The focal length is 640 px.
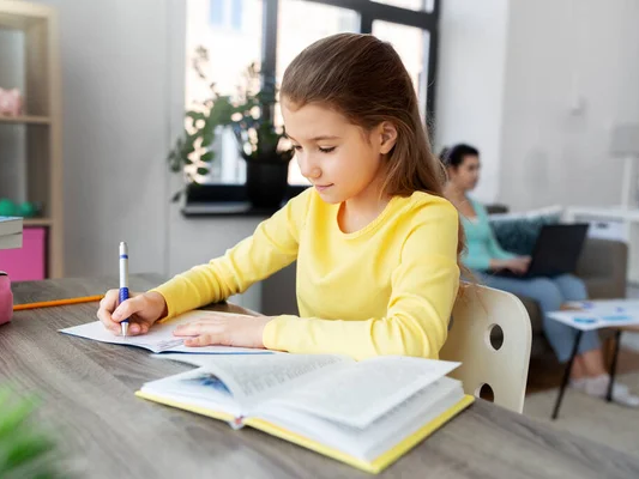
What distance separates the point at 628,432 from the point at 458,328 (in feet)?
5.46

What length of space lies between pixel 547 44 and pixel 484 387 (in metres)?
3.41

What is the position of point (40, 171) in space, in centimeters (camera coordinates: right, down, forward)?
(-103, -25, 238)

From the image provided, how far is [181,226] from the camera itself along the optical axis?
2.94 meters

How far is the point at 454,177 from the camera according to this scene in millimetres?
2956

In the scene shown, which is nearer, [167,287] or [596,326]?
[167,287]

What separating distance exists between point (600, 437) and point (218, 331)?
186 cm

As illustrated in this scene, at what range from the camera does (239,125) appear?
2.86 meters

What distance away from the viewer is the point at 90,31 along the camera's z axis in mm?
2602

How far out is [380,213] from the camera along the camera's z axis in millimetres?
1073

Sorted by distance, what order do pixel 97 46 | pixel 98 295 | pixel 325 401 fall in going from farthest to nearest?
1. pixel 97 46
2. pixel 98 295
3. pixel 325 401

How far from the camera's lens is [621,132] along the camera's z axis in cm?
384

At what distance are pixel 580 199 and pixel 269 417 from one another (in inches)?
161

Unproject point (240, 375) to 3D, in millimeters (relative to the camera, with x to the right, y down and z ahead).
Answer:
(-81, 139, 654)

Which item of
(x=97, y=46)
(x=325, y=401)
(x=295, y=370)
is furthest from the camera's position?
(x=97, y=46)

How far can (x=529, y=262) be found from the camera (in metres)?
2.78

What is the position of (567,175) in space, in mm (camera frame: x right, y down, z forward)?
(1601, -414, 4123)

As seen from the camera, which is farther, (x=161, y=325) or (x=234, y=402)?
(x=161, y=325)

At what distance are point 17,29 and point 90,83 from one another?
33 cm

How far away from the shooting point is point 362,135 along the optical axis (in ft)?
3.25

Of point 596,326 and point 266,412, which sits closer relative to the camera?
point 266,412

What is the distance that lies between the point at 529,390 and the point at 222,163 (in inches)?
69.6

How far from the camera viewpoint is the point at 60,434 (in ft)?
1.87
